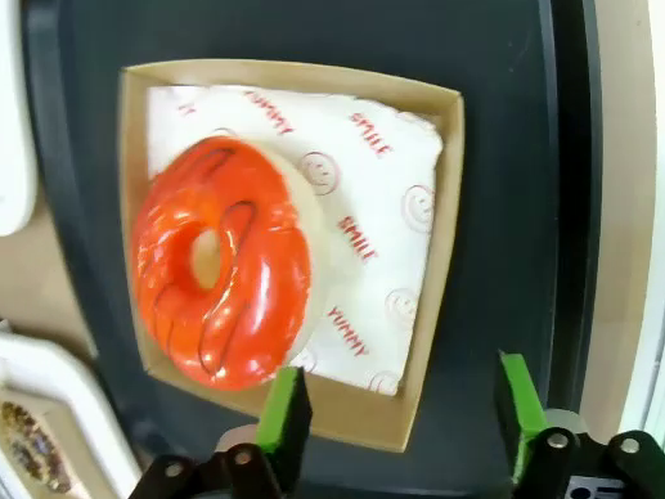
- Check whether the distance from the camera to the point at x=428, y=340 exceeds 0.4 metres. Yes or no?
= no
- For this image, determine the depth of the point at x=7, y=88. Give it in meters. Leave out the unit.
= 0.197
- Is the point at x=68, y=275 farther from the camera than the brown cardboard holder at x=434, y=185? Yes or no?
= yes
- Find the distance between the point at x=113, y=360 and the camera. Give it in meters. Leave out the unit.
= 0.265
